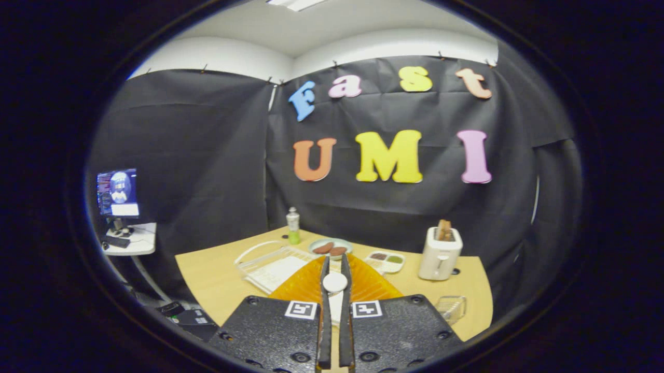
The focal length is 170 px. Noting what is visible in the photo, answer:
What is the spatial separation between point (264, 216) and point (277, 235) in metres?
0.370

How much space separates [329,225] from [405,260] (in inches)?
21.16

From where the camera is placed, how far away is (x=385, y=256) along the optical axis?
655 millimetres

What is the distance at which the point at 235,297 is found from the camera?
0.311 metres

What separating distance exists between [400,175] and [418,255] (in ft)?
1.537

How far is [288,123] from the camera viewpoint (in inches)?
44.26

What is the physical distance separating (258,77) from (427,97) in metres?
1.281

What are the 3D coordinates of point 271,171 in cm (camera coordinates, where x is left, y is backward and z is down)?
(48.0, -116.1, -16.3)

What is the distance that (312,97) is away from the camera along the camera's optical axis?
39.60 inches

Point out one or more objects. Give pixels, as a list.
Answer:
- orange plate (371, 285)

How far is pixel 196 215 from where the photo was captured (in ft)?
2.400

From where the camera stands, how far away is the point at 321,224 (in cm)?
104.1

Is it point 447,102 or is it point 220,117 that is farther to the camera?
point 220,117

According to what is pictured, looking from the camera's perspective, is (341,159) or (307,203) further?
(307,203)

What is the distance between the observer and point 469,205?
652 mm

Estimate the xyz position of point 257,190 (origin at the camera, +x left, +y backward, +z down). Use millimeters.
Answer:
(584, -1138, -1)

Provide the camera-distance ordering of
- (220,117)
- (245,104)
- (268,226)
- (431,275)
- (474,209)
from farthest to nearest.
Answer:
1. (268,226)
2. (245,104)
3. (220,117)
4. (474,209)
5. (431,275)

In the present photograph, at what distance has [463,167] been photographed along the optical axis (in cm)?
66.3
